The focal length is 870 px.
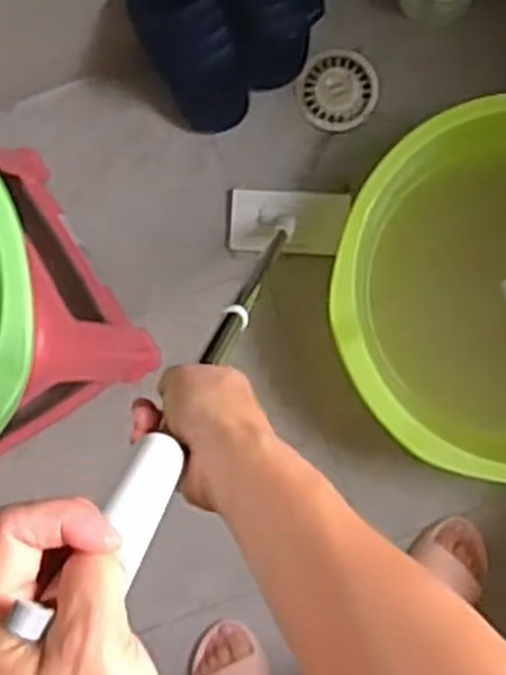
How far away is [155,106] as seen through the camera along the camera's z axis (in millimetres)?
1215

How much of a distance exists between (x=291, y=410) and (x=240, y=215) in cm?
27.3

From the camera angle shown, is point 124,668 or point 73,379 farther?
point 73,379

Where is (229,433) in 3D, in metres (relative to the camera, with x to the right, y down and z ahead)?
(-0.011, 0.046, 0.431)

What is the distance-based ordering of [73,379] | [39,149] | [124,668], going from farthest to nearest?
[39,149] → [73,379] → [124,668]

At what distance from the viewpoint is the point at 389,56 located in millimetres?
1187

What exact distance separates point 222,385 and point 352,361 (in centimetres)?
56.4

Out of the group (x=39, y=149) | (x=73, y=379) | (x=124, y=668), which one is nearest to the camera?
(x=124, y=668)

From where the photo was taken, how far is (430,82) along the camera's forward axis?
1179 mm

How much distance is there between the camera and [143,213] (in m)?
1.23

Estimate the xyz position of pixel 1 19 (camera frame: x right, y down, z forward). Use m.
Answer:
(-0.282, -0.357, 0.968)

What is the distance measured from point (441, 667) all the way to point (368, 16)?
104.1 centimetres

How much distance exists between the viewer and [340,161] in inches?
48.43

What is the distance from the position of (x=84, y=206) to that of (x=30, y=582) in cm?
96.5

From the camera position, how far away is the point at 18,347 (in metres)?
0.70

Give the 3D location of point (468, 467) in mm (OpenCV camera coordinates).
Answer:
(255, 152, 1042)

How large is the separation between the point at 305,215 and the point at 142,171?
0.820ft

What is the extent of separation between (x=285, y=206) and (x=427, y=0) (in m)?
0.32

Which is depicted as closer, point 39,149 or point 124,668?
point 124,668

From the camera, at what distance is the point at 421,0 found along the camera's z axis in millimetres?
1116

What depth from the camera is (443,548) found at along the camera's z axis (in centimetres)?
116.5

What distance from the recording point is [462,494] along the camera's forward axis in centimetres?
121.9
